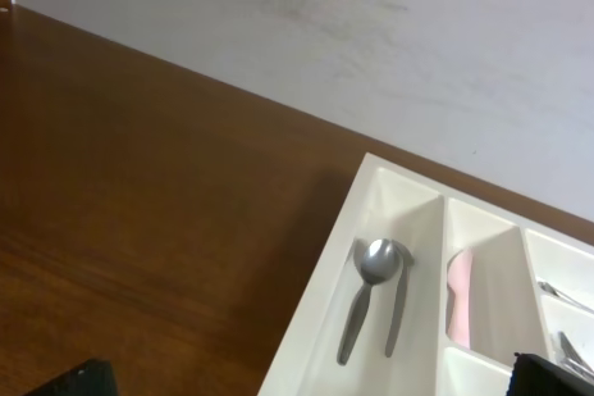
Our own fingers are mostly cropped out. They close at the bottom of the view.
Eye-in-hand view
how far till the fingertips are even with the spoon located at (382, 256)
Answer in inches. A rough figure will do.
Depth-wise, along the approach, the spoon located at (382, 256) lies in front of the fingers by 10 in.
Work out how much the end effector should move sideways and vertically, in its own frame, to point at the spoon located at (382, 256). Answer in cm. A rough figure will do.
In the gripper frame, pointing the fingers straight at the spoon located at (382, 256) calls for a shift of 6 cm to the right and 11 cm down.
